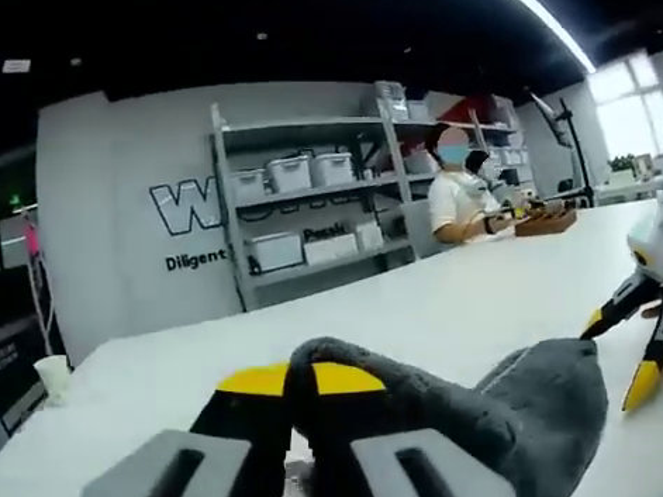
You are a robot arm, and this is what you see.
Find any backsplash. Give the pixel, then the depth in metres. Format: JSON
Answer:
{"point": null, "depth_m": null}
At which pixel can you see a seated person, and how far away, in metres? Format: JSON
Answer:
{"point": [456, 189], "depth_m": 1.5}
